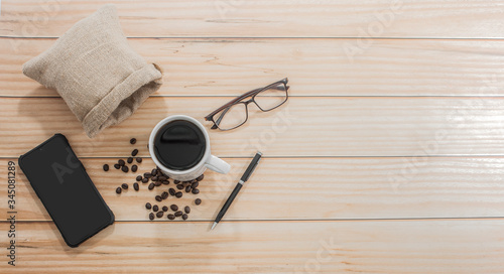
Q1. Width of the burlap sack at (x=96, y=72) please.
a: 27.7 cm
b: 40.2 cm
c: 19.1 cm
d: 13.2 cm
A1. d

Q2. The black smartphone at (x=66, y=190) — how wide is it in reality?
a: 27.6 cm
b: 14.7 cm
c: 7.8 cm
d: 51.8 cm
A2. c

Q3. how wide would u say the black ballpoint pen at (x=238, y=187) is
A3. 1.0 cm

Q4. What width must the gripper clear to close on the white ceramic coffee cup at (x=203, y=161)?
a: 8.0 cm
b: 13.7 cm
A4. a

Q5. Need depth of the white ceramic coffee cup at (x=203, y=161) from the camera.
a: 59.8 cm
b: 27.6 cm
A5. a

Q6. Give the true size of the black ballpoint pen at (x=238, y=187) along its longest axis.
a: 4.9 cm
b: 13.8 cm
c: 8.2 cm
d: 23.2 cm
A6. b

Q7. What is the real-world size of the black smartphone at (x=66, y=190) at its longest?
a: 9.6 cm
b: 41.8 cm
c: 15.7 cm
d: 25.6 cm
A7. c

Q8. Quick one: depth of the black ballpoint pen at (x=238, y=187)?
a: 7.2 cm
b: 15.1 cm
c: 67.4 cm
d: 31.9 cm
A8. c

